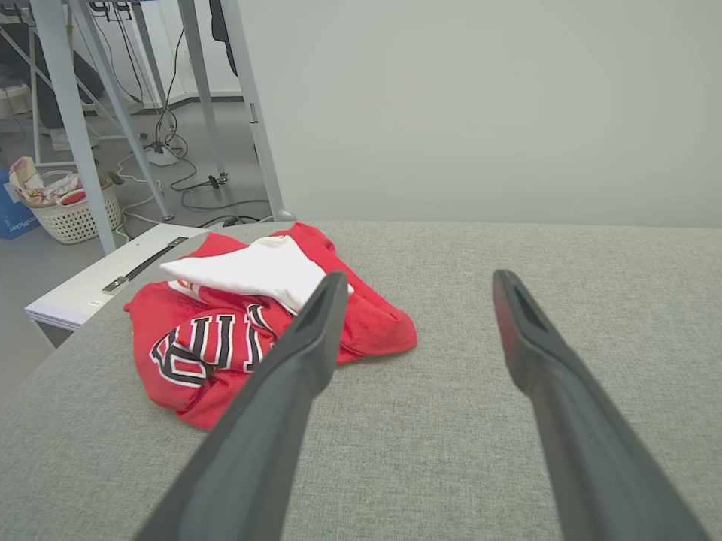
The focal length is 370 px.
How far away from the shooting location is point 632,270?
32.7 cm

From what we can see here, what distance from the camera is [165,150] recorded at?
6.182ft

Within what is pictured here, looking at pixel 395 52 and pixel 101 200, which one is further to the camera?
pixel 101 200

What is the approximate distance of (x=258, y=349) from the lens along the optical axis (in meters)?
0.255

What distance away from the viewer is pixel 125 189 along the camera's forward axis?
1.569 m

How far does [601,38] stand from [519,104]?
137 millimetres

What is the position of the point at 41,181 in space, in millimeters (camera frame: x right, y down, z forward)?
(-1028, -289, 1261)

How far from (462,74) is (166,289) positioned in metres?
0.496

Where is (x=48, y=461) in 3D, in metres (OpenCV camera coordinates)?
(-0.200, 0.123, 0.253)

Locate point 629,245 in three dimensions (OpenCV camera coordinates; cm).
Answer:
(29.7, -2.8, 37.1)

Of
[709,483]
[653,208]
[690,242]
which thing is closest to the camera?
[709,483]

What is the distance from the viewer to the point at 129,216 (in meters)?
1.393

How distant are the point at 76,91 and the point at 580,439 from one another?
1.146 meters

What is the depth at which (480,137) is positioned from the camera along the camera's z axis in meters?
0.587

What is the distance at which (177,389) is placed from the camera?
0.240 metres

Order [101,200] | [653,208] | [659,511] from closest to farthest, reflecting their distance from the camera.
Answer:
[659,511]
[653,208]
[101,200]

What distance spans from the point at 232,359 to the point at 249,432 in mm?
195

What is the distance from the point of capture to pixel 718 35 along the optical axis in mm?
417

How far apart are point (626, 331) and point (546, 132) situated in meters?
0.407

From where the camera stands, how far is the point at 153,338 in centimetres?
27.4

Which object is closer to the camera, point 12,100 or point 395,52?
point 395,52

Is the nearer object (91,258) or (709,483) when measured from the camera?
(709,483)

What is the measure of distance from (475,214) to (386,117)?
240 mm
